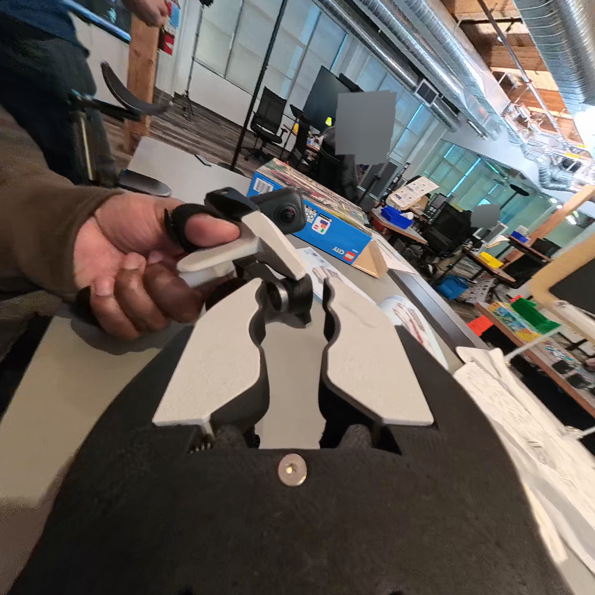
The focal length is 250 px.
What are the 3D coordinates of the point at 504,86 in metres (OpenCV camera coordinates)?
(3.975, -4.059, 4.805)

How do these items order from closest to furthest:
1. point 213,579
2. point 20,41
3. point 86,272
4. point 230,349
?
point 213,579
point 230,349
point 86,272
point 20,41

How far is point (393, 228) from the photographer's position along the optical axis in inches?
92.98

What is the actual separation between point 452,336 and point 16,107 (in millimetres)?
786

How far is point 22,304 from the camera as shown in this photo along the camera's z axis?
33.0 cm

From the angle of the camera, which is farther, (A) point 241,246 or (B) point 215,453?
(A) point 241,246

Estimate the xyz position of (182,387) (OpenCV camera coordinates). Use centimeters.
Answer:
(-3.3, 2.6, 7.1)

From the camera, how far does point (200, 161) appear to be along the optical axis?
1.930 feet

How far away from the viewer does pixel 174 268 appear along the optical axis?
0.173 m

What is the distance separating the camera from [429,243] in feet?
13.086

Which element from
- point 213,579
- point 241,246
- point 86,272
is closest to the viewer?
point 213,579

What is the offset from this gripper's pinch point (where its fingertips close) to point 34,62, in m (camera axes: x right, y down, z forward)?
(-0.342, -0.298, 0.182)

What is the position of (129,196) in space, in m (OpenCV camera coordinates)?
(-0.120, -0.072, 0.179)

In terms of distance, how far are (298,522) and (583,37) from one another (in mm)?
4228

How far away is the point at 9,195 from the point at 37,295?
0.770ft

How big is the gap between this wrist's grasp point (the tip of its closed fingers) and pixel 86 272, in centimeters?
15.1

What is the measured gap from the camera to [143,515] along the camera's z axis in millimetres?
44

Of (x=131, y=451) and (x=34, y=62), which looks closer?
(x=131, y=451)

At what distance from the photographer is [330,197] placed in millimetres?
590

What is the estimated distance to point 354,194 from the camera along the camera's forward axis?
2277mm

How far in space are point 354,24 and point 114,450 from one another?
701.3cm

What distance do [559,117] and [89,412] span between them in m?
7.258

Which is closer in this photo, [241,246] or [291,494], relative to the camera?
[291,494]

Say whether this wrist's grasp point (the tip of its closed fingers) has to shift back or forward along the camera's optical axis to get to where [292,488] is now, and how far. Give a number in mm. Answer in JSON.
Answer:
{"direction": "back", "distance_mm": 97}

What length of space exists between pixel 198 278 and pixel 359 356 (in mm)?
127

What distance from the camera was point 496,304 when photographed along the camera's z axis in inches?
61.09

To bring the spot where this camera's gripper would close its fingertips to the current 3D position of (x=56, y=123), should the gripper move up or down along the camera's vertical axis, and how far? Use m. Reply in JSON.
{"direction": "up", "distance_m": 0.354}
